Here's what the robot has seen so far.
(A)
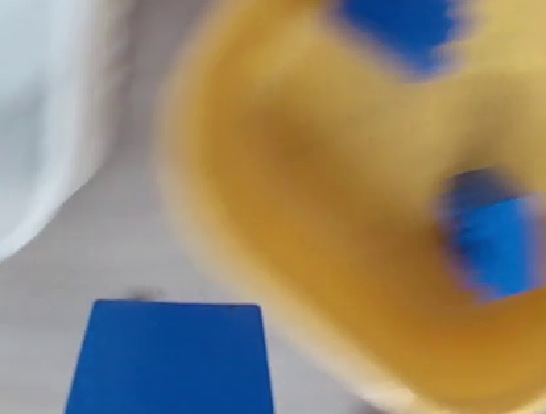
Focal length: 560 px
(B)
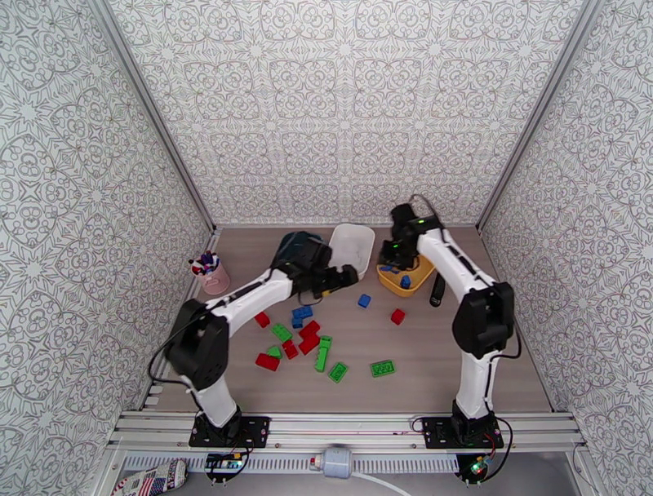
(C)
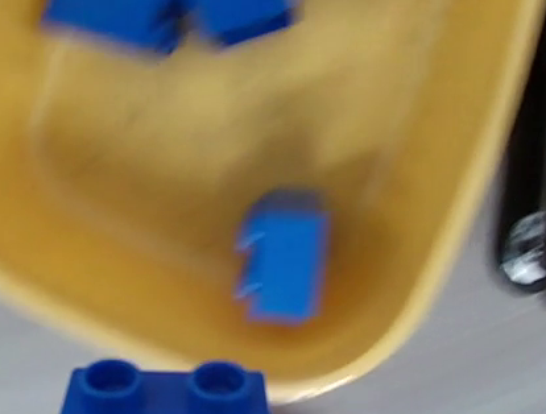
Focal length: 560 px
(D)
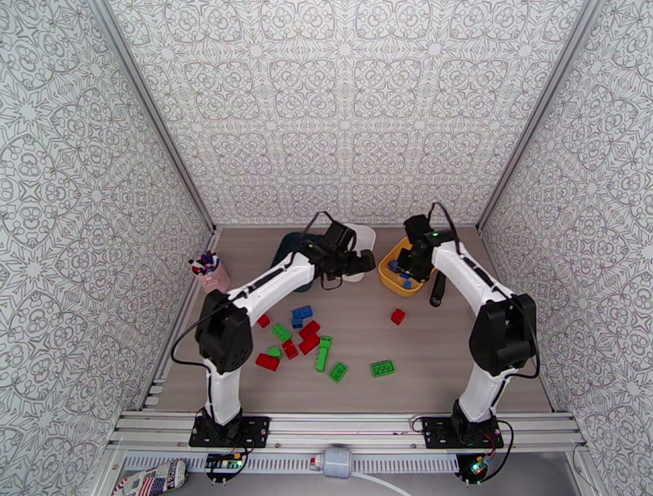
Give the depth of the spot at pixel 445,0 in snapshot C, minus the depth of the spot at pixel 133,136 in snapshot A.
-33 millimeters.
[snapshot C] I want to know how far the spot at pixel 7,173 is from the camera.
187 millimeters.
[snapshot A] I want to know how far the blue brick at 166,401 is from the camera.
72 millimeters.
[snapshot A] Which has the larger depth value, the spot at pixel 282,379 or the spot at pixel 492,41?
The spot at pixel 282,379.
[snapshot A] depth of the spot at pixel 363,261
210 millimeters.
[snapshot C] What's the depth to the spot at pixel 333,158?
204 millimeters.
